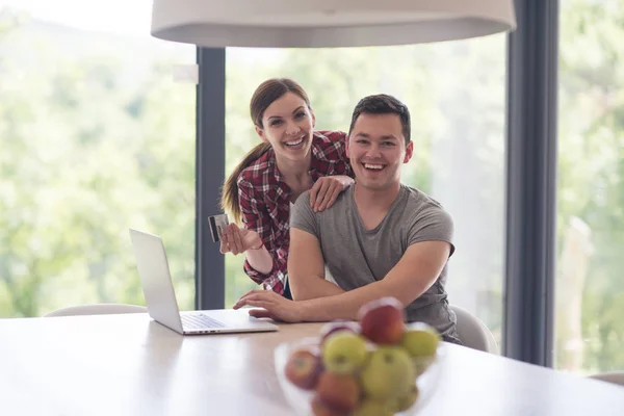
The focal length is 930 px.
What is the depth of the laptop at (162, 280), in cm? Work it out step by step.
Endpoints: (129, 228), (267, 331)
True size: about 44.7 cm
Apparent size = sqrt((267 - 129)^2 + (331 - 228)^2) = 172 px
Distance from the camera = focal length * true size / apparent size = 930 * 44.7 / 172 = 241.7 cm
